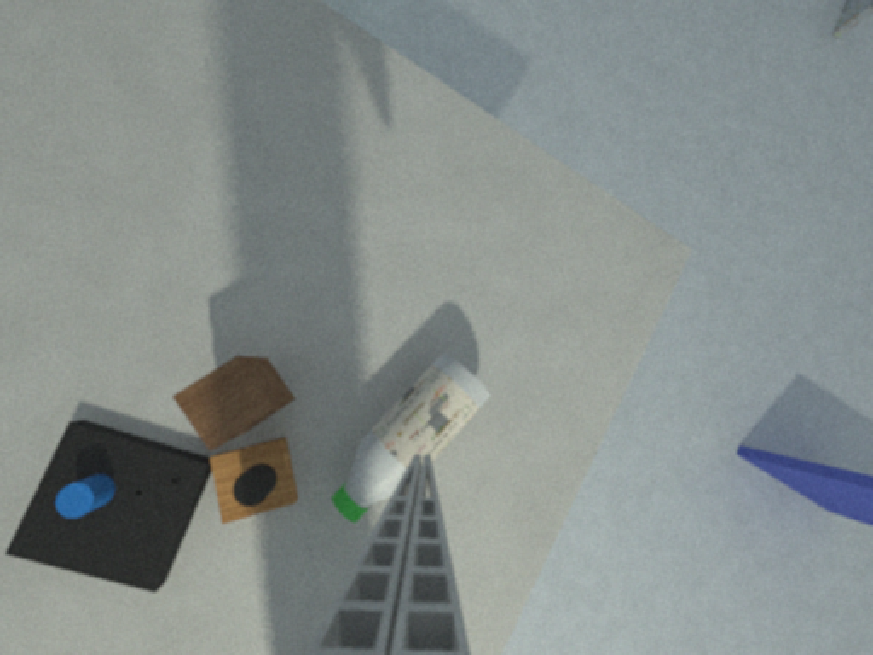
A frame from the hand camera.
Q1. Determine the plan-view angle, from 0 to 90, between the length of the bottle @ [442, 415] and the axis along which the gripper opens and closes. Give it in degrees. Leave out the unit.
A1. 47

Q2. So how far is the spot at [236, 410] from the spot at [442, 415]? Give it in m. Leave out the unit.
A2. 0.154

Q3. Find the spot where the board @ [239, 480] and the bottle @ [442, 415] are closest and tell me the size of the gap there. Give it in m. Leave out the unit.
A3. 0.036

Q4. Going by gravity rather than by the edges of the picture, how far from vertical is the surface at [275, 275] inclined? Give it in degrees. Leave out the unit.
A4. 90

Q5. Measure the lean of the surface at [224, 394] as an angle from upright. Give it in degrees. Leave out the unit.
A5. 90

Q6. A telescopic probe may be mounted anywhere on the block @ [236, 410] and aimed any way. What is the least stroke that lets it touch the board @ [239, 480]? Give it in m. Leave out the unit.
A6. 0.012

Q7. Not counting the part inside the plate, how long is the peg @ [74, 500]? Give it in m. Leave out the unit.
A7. 0.022

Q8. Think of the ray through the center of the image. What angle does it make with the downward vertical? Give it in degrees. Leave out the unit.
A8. 10

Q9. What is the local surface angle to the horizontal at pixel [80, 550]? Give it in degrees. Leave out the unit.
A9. 0

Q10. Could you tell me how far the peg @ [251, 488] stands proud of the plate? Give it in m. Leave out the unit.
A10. 0.021

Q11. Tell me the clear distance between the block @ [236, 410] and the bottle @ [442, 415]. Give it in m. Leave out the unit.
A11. 0.070

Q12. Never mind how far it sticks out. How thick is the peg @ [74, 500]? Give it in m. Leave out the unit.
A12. 0.025

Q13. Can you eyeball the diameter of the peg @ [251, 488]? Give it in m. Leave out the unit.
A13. 0.028

